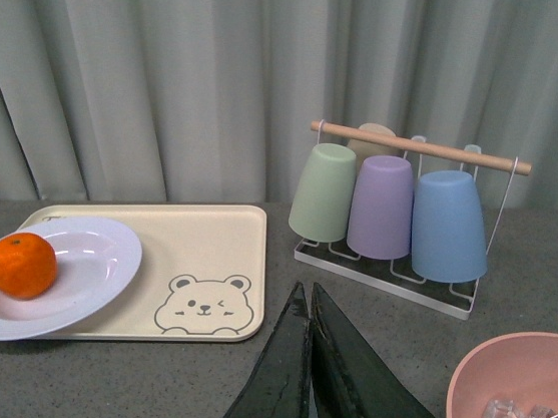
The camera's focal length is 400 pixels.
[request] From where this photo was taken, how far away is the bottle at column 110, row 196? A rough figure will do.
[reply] I can't see the bottle here.
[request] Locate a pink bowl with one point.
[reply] column 519, row 380
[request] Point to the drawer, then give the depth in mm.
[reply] No drawer in view, so I can't say.
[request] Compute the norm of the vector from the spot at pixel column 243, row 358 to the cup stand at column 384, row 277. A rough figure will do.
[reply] 209 mm
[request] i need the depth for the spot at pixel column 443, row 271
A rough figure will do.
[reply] 428 mm
